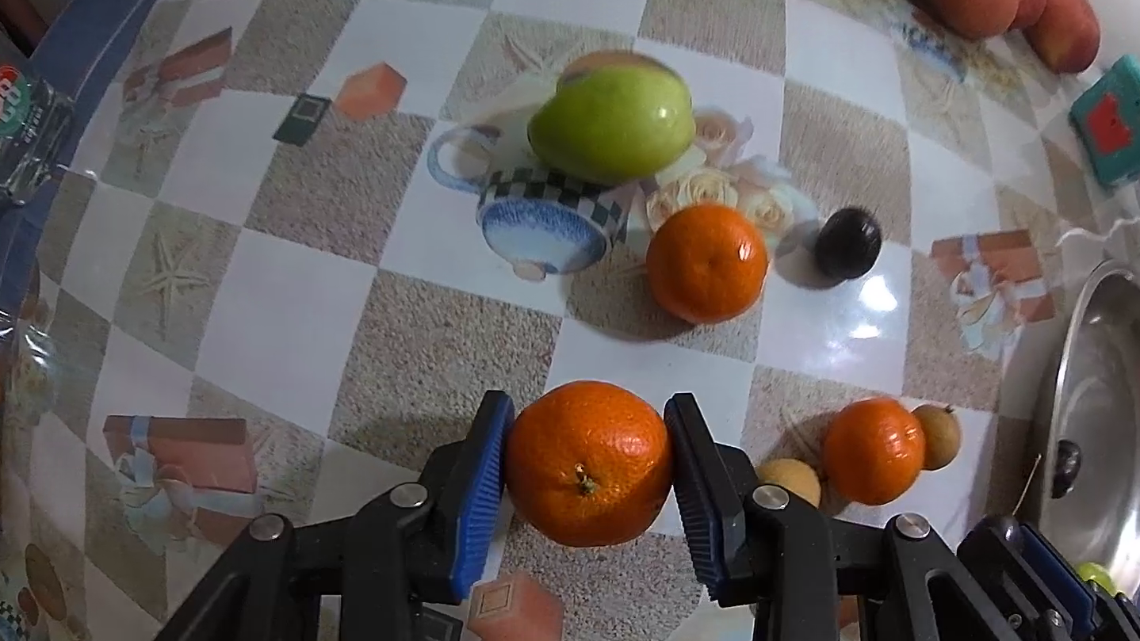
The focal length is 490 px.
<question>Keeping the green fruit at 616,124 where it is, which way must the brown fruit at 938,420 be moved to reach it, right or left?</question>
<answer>Left</answer>
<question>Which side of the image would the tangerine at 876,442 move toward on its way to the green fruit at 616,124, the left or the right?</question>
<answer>Left</answer>
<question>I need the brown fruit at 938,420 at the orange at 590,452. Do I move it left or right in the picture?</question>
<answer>Left</answer>
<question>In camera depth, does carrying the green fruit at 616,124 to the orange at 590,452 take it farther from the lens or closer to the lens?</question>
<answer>Closer</answer>
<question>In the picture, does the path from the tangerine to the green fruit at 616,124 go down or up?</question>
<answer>Up</answer>
